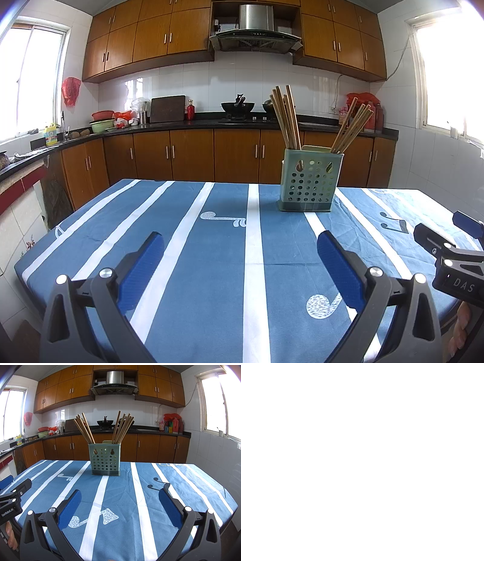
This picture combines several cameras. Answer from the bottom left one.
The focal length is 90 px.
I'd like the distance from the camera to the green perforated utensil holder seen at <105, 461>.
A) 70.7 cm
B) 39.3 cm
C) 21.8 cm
B
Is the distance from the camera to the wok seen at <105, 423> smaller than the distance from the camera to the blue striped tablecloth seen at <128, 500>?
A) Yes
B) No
B
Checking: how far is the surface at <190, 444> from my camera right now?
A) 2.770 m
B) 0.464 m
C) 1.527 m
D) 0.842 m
C
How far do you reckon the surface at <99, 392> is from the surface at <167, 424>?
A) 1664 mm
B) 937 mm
A
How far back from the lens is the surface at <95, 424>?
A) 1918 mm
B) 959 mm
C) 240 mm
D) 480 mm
A
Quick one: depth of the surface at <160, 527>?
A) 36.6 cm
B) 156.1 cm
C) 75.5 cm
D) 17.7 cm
D
